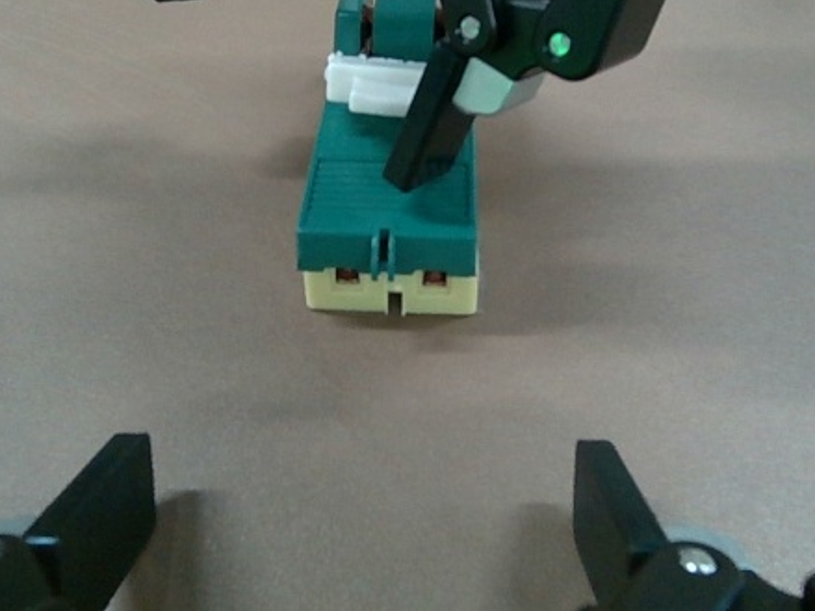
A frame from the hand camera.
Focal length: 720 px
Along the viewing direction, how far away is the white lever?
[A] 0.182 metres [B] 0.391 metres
[A]
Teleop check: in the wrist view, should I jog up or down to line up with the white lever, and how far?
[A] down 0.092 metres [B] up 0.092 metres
[B]
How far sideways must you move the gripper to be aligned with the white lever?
right 0.005 metres
